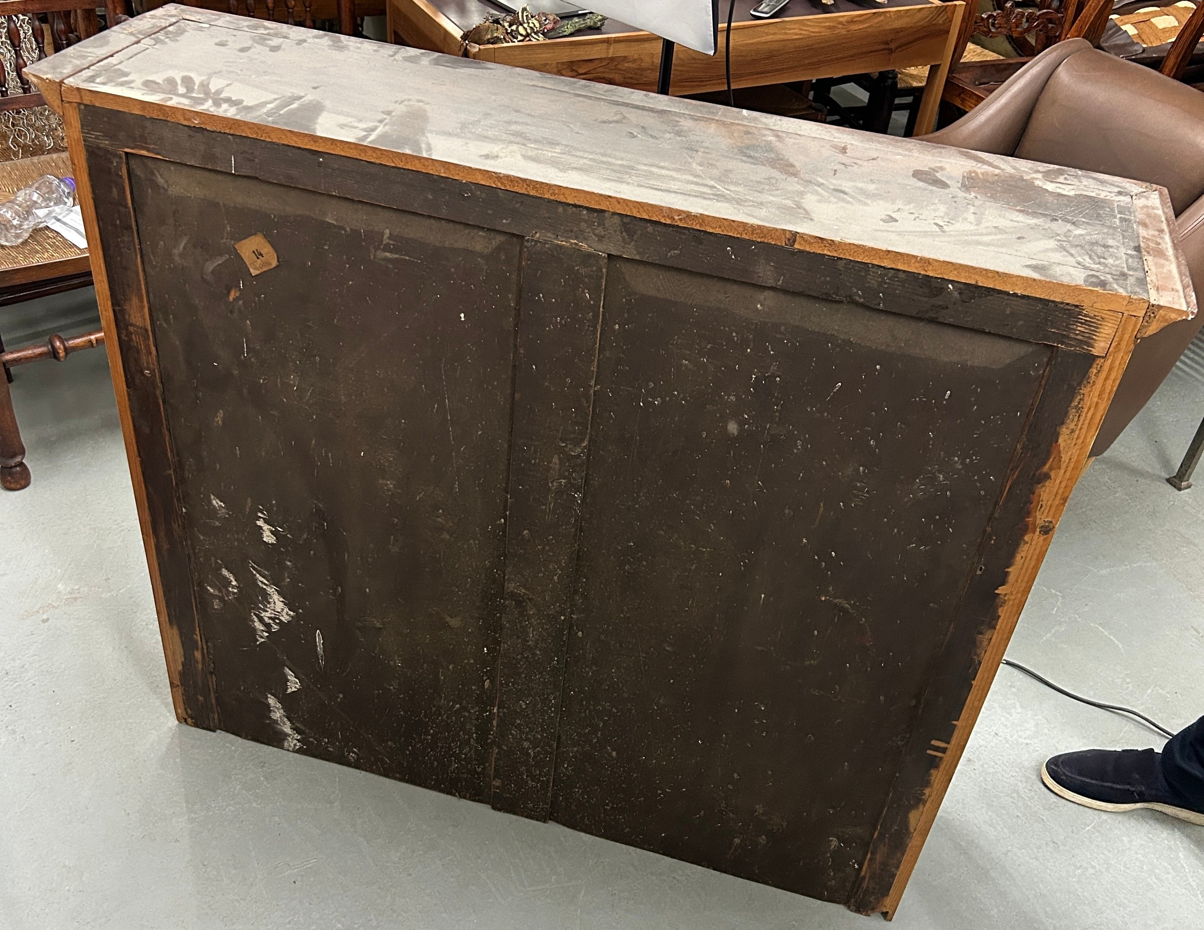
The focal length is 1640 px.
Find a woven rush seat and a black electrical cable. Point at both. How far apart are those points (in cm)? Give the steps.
Woven rush seat: at (922, 70), depth ≈ 416.3 cm
Black electrical cable: at (1087, 699), depth ≈ 275.3 cm
Offset in the image plane ≈ 139.4 cm
Depth offset = 416.3 − 275.3 = 141.0 cm
Total distance = √(offset in the image plane² + depth offset²) = √(139.4² + 141.0²) = 198.3 cm
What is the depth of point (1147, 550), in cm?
308.0
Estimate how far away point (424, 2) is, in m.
3.376
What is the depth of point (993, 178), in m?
2.051
